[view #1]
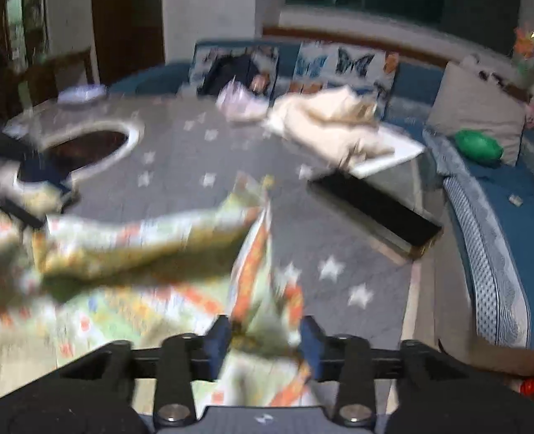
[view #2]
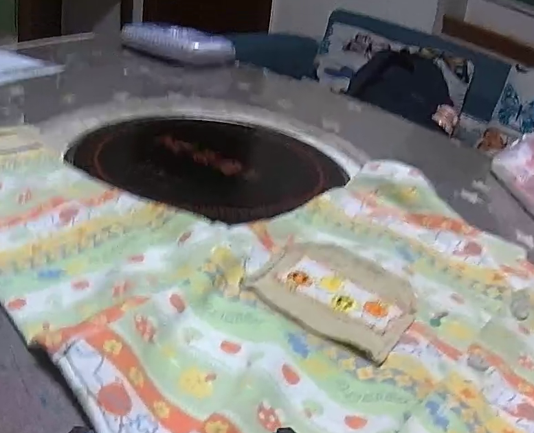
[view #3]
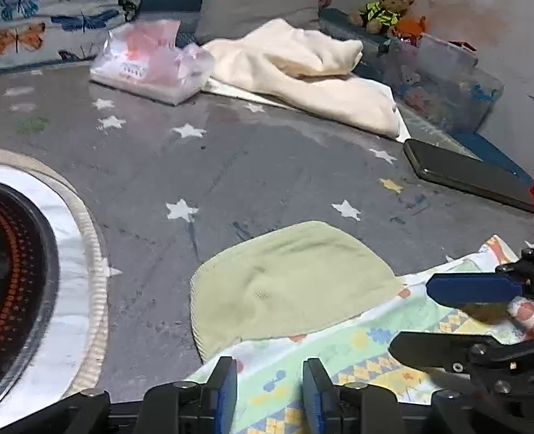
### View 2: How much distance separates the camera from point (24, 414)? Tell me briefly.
The depth is 0.171 m.

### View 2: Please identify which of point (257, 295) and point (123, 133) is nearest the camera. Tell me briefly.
Point (257, 295) is nearer the lens.

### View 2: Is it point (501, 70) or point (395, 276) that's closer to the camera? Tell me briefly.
Point (395, 276) is nearer the lens.

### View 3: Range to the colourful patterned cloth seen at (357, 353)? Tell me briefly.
0.189 m.

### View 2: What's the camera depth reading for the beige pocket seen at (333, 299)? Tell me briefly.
Roughly 0.256 m.

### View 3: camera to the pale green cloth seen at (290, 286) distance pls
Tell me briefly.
Approximately 0.219 m.

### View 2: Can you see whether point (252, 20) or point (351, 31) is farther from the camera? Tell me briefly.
My answer is point (252, 20).

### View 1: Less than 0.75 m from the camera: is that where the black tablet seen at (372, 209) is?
Yes.

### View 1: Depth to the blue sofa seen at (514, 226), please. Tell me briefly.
Its depth is about 0.840 m.

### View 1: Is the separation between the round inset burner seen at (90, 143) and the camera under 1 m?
Yes.

